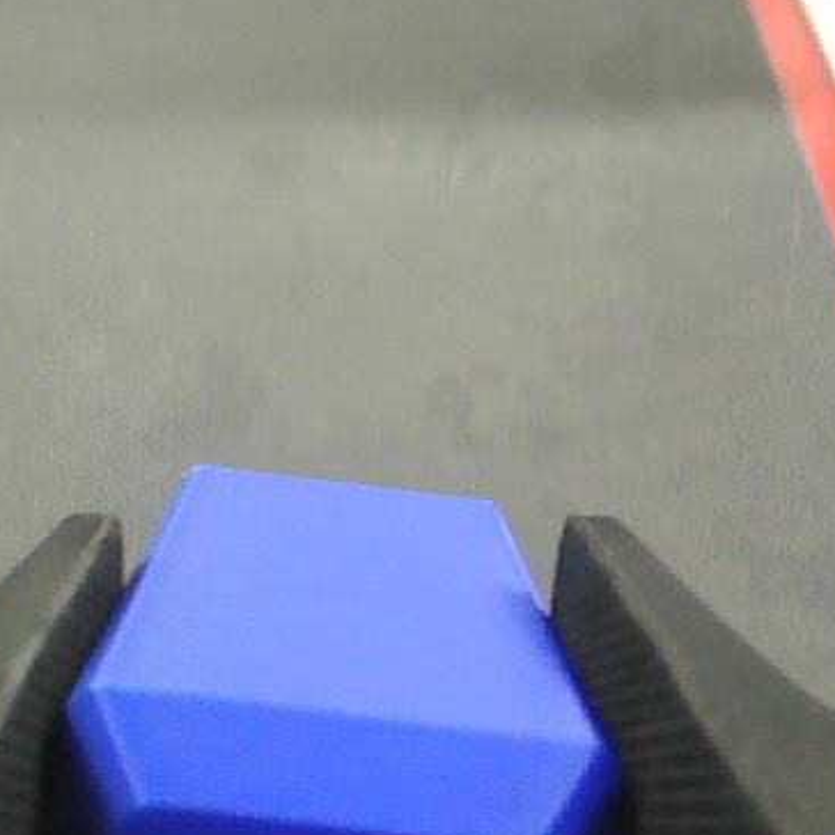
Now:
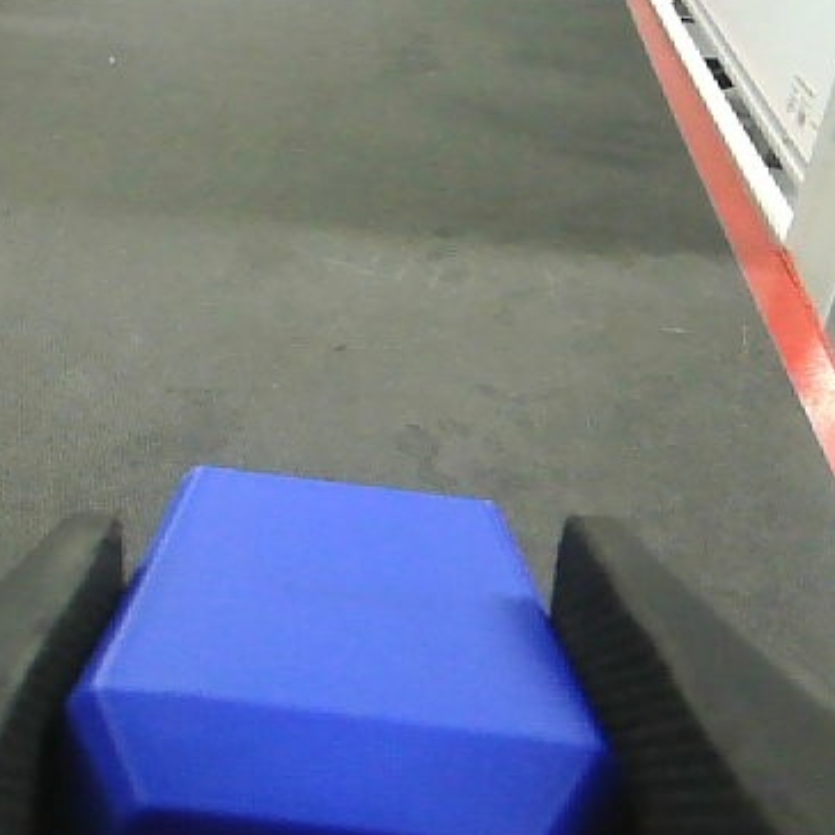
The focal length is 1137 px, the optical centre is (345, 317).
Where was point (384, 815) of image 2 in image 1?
moved
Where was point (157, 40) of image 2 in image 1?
out of view
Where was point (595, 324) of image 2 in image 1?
[633, 216]
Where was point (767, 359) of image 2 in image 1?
[822, 242]
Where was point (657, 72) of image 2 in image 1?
out of view
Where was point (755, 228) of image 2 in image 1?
[808, 55]
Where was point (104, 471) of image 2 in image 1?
[127, 466]
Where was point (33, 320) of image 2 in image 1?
[34, 276]
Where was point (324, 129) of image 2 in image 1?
out of view
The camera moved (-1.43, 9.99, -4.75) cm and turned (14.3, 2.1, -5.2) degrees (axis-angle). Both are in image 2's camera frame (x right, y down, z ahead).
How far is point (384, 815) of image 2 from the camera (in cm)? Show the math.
In image 1: it moved, so can't triangulate
Depth ≈ 8.3 cm
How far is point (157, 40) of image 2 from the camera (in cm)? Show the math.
In image 1: out of view, so can't triangulate
Depth ≈ 96.4 cm
